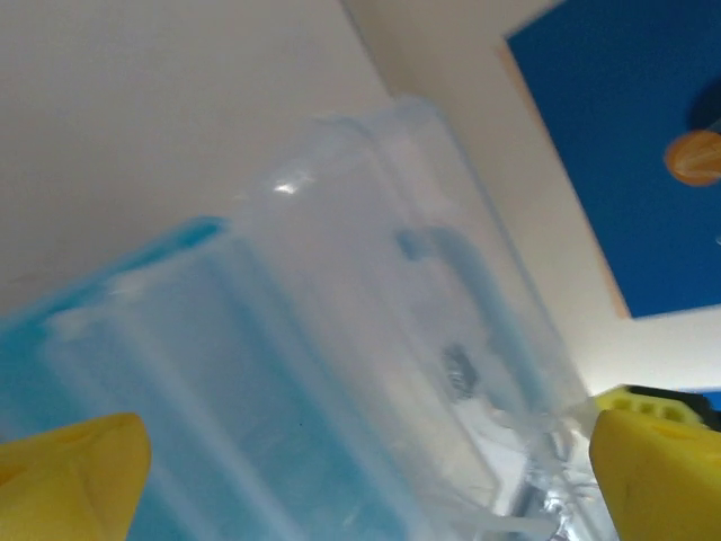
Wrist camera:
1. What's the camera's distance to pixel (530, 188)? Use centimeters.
Maybe 60.8 cm.
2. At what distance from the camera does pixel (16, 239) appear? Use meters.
Pixel (16, 239) sits about 0.261 m away.
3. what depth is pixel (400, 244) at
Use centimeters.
It's 50.5 cm away.
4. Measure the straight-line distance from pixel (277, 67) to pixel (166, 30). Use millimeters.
111 mm or so.
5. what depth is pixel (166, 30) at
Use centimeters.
The depth is 36.6 cm.
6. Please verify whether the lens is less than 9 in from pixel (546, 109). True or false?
False.
